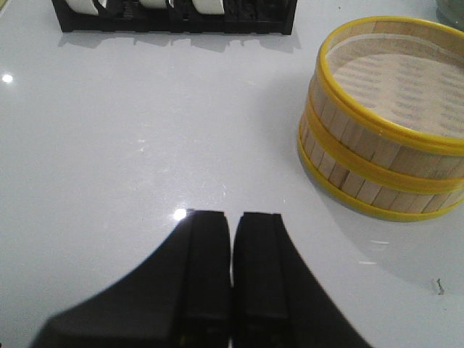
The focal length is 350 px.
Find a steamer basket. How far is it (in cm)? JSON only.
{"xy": [380, 139], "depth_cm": 33.3}
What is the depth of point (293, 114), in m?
0.51
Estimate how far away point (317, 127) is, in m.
0.40
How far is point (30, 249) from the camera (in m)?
0.36
